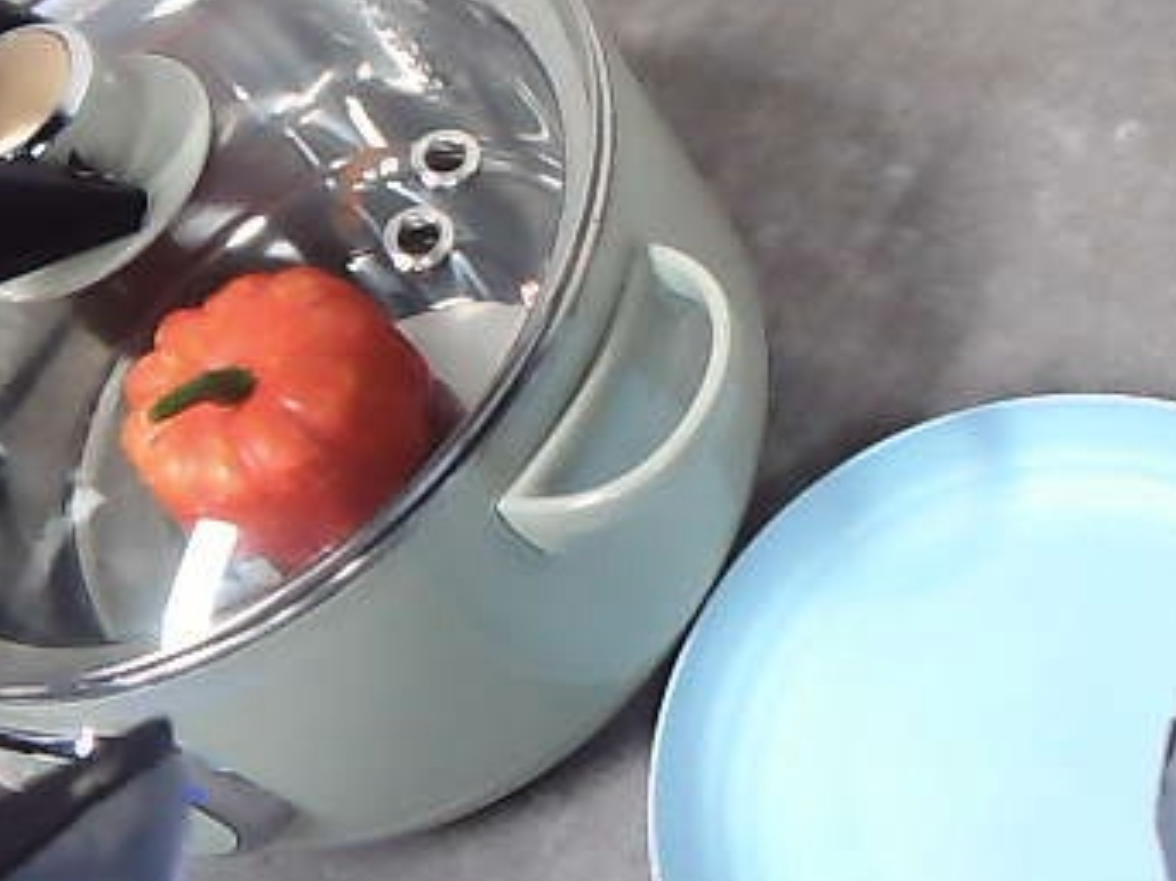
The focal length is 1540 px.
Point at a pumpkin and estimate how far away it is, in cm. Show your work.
Location: (276, 406)
Edge pixels: (170, 516), (379, 308)
Span in the image = sqrt((379 - 170)^2 + (516 - 308)^2) = 295 px
Real span ≈ 7.7 cm
Distance from the camera = focal length * real span / span in the image = 1540 * 7.7 / 295 = 40.2 cm
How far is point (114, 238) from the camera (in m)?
0.345
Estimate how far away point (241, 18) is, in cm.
45.3
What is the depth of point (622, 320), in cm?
34.6
